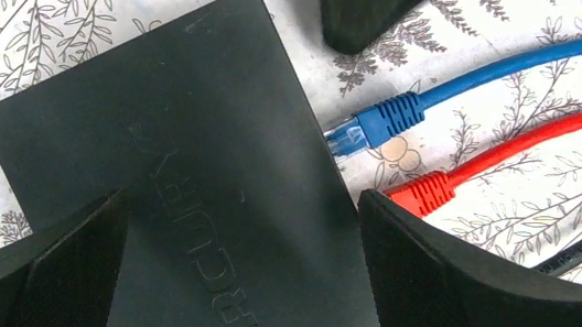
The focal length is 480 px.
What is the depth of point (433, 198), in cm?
16.7
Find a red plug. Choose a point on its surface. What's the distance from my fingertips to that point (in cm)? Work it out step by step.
Where the fingertips would meet: pixel (244, 194), depth ≈ 14.9 cm
Red plug: pixel (426, 193), depth ≈ 16.7 cm
Forward = object depth - fingertip depth = 16.7 - 14.9 = 1.8 cm
Right of the fingertips ≈ 6.4 cm
Down from the fingertips ≈ 0.2 cm
Distance = √(forward² + right² + down²) = √(1.8² + 6.4² + 0.2²) = 6.7 cm
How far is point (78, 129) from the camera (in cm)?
15.1
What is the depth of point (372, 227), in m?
0.13
